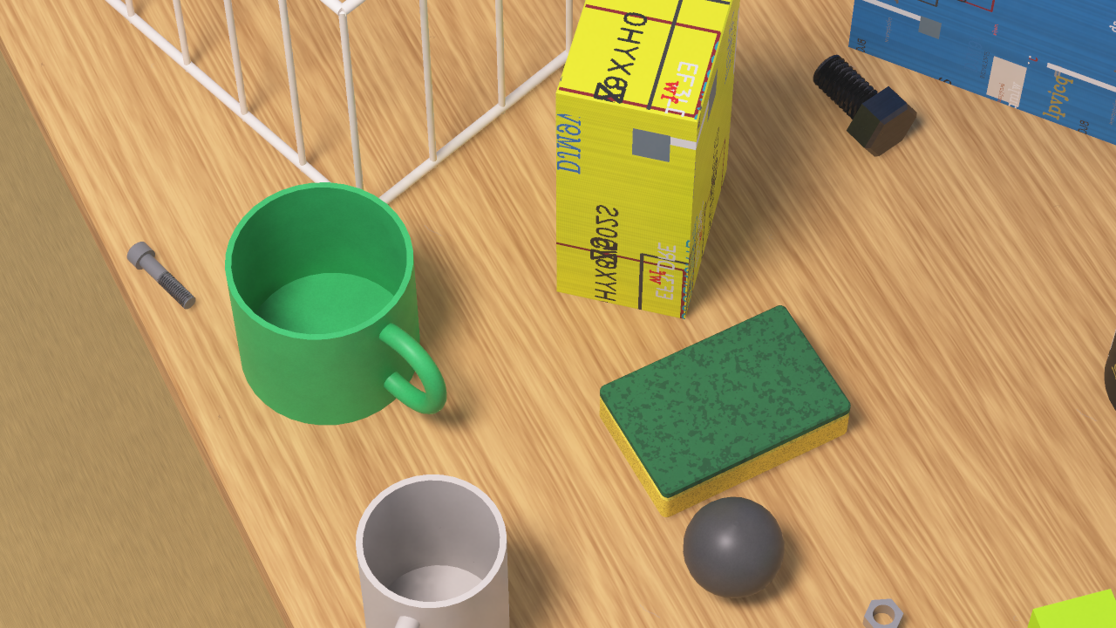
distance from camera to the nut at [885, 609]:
140 centimeters
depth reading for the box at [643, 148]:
138 centimeters
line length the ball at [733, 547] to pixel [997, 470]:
15 centimeters
